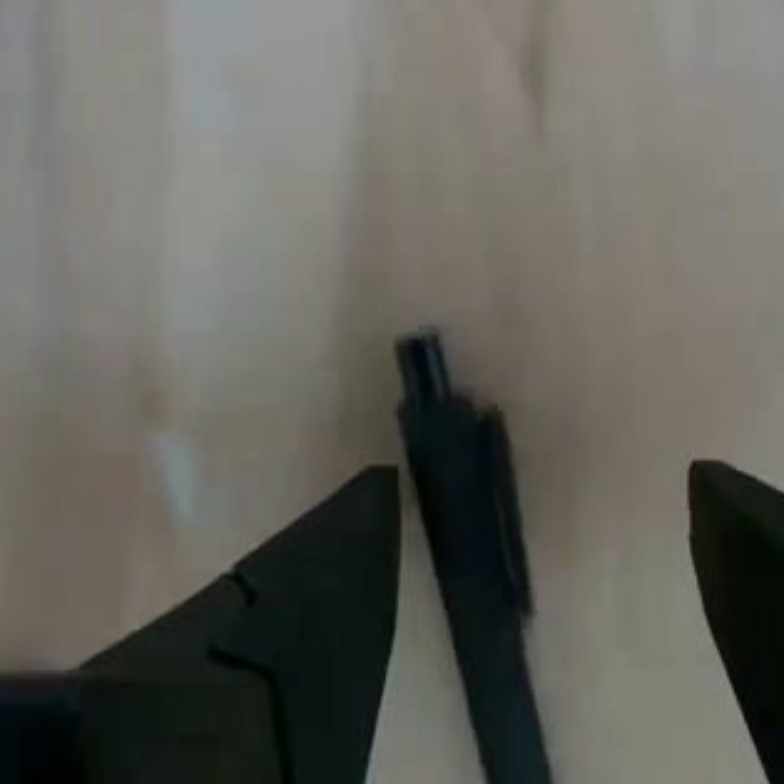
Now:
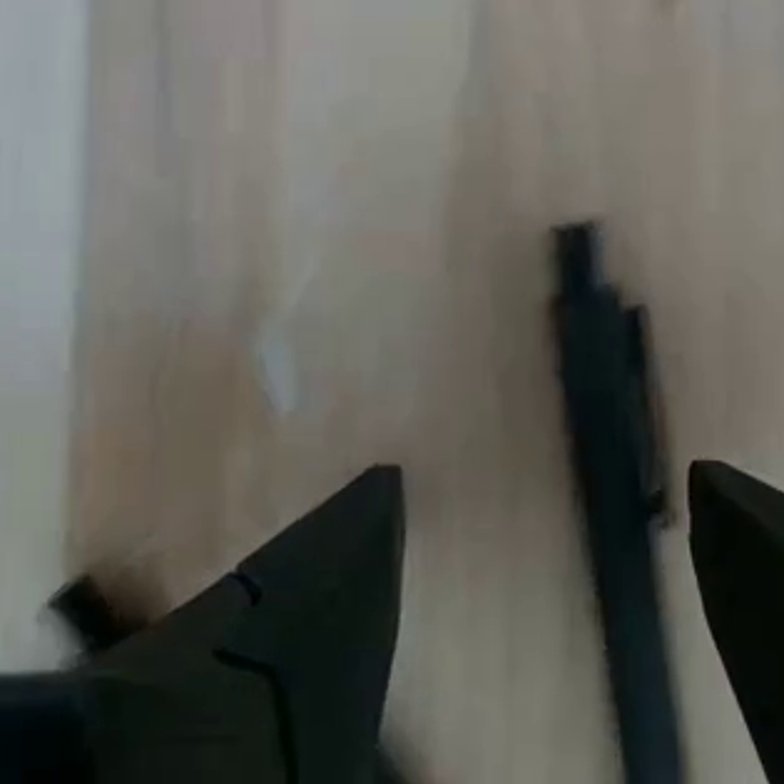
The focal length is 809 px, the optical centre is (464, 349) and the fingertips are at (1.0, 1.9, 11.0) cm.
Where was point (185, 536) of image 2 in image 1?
[86, 639]
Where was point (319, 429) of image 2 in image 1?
[215, 535]
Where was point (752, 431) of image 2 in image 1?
[609, 539]
